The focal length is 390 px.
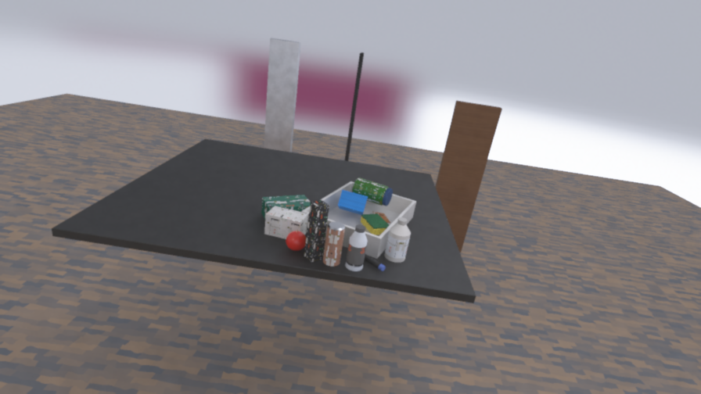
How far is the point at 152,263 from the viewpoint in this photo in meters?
2.359

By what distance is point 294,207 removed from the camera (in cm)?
141.1

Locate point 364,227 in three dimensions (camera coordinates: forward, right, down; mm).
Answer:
(1170, 41, 92)

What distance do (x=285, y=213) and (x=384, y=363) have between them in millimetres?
1012

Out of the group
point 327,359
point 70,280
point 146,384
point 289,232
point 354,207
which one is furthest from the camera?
point 70,280

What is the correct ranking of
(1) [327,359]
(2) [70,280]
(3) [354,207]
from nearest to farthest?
(3) [354,207] < (1) [327,359] < (2) [70,280]

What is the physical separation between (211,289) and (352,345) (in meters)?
0.862

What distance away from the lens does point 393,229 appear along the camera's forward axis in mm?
1263

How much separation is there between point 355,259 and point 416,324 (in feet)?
3.883

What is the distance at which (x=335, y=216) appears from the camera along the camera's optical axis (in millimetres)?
1525

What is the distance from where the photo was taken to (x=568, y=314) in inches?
97.37

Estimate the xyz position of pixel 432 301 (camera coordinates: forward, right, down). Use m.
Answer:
(2.401, 0.502, 0.641)

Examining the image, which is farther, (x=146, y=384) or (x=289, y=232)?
(x=146, y=384)

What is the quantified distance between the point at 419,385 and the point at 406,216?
2.783ft

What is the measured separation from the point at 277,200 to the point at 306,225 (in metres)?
0.163

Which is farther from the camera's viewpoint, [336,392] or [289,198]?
[336,392]

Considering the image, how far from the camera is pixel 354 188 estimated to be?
156.4 centimetres

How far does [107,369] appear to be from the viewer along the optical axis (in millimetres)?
1645

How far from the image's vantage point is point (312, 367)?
1.804m

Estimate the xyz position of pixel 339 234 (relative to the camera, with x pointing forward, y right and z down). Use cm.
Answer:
(116.1, -3.1, 11.0)

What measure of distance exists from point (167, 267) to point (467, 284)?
1.844 meters

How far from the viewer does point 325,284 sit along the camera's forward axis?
2.402 m
